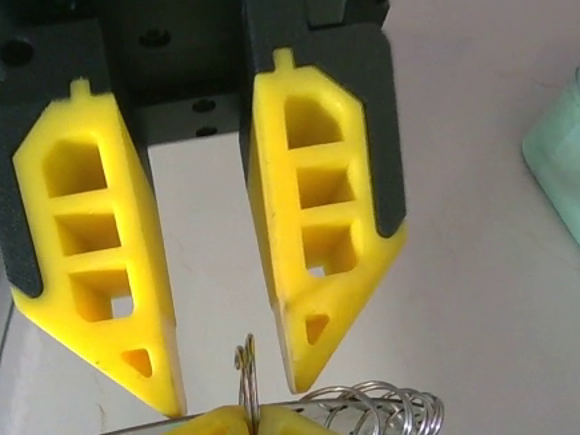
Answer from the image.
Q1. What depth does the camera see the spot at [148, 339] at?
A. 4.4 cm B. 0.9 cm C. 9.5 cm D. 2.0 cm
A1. C

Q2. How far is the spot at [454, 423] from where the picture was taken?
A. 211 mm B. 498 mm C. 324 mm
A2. C

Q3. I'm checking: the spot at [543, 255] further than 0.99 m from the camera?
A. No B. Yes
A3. A

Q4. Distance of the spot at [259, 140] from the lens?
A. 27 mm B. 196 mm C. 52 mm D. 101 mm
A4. D

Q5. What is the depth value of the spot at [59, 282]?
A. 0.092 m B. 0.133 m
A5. A

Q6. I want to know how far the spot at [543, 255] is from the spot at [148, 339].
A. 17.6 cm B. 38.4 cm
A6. B

